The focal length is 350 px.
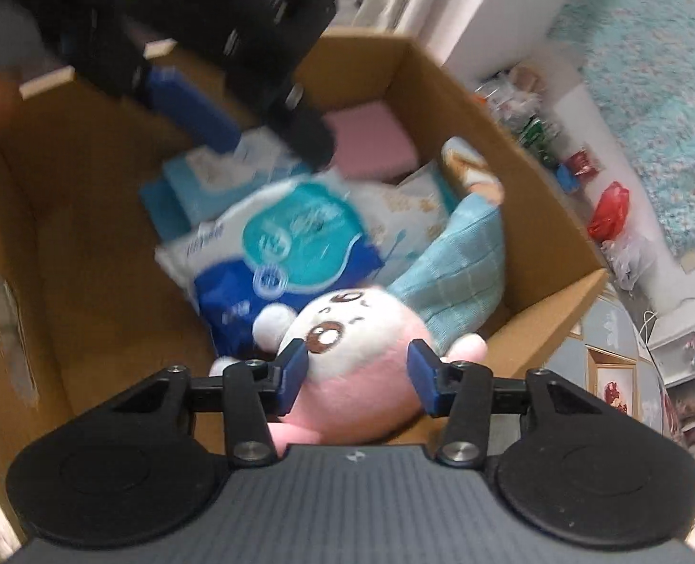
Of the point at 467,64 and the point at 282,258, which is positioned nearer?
the point at 282,258

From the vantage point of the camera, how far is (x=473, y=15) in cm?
100.1

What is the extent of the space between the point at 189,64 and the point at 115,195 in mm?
116

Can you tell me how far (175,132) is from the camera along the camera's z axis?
0.757 ft

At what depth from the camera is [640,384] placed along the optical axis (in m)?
0.36

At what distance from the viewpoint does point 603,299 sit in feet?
1.30

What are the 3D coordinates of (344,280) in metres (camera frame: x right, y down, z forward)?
(-0.002, -0.001, 0.232)

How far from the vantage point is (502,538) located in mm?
37

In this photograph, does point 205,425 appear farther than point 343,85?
No

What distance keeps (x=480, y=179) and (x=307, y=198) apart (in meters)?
0.16

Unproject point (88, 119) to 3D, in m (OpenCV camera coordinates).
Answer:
(-0.175, -0.106, 0.173)

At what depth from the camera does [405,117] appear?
328 mm

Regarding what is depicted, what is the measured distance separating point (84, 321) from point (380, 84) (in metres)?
0.33

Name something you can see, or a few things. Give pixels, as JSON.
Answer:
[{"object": "toy", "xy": [351, 350]}]

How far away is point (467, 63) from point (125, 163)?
1.50 m

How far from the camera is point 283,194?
0.23 m

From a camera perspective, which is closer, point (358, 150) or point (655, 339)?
point (358, 150)

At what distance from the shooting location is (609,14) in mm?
882
